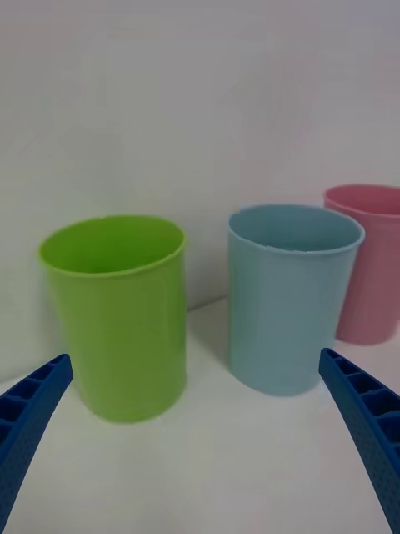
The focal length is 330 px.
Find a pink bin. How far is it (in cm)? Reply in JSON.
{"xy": [372, 258], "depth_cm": 45.8}
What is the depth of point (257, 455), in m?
0.376
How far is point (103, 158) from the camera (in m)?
0.429
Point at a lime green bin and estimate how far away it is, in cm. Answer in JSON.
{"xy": [117, 313], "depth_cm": 32.9}
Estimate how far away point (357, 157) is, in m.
0.675
